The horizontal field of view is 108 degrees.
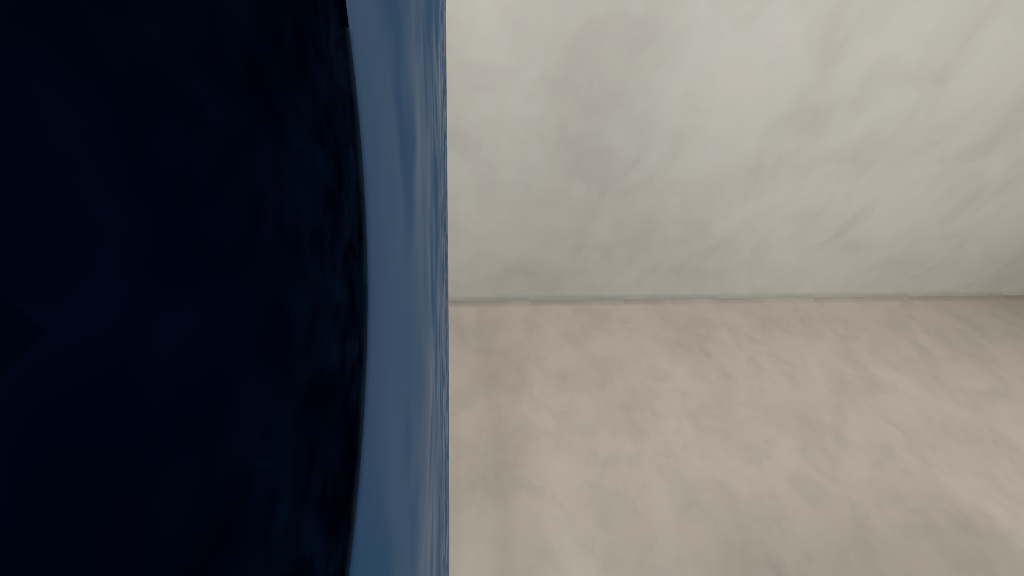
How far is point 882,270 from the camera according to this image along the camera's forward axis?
2708 mm

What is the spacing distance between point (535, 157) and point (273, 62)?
1767 millimetres

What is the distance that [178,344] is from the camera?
75 millimetres

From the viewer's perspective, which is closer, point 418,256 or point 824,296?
point 418,256

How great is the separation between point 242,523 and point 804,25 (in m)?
2.233

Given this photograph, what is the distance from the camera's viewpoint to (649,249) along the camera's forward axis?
2284mm

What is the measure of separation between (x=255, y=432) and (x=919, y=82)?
2787 mm

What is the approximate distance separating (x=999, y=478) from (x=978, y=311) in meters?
1.759

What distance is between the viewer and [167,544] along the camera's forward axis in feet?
0.236

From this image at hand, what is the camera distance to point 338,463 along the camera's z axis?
0.182 meters

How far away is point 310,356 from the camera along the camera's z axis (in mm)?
146

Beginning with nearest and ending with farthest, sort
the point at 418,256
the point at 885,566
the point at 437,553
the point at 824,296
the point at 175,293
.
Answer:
1. the point at 418,256
2. the point at 175,293
3. the point at 437,553
4. the point at 885,566
5. the point at 824,296

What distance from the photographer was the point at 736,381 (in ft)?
7.114

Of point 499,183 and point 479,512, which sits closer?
point 479,512

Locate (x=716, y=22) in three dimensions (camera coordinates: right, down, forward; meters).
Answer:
(0.816, -1.059, 1.485)

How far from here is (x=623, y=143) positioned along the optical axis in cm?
178.9

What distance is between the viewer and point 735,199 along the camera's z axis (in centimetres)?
210.2

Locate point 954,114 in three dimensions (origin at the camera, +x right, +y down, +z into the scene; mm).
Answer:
(2260, -886, 1901)

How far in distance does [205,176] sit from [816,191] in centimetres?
278.8

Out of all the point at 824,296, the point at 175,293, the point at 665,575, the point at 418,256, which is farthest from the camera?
the point at 824,296

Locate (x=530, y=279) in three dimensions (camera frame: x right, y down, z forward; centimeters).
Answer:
(11.6, -5.3, 233.6)

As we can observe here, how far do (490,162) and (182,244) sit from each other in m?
1.796

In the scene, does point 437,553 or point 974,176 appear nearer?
point 437,553
